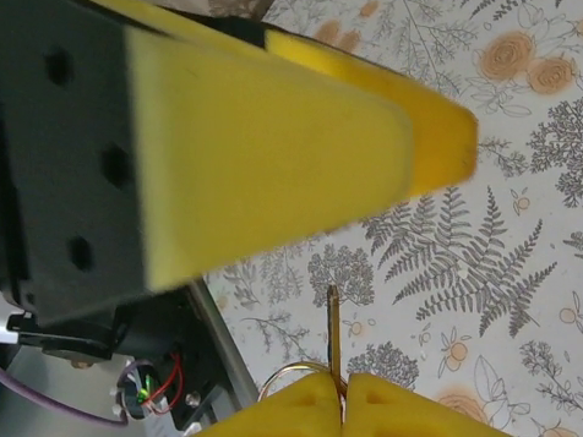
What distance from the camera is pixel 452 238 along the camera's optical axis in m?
0.312

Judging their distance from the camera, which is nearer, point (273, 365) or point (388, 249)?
point (388, 249)

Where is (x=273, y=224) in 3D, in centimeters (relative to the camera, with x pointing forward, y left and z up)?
(6.6, 0.2, -0.1)

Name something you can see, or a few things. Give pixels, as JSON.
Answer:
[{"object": "key ring", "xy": [288, 378]}]

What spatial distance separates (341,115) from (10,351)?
0.900m

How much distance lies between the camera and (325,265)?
387 mm

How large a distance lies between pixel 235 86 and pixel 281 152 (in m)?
0.010

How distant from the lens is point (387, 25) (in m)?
0.432

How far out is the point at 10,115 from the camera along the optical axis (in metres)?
0.082

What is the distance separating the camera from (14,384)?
383mm

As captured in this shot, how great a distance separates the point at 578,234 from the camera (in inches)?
10.05

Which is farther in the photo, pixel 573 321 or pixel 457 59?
pixel 457 59

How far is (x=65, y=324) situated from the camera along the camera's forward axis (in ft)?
1.286

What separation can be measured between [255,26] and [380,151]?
76 millimetres

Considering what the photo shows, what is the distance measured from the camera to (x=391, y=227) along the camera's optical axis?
352 mm

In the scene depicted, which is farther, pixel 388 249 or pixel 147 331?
pixel 147 331

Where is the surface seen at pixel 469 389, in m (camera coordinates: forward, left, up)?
(0.271, -0.104, -0.100)

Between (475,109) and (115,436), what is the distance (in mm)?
476
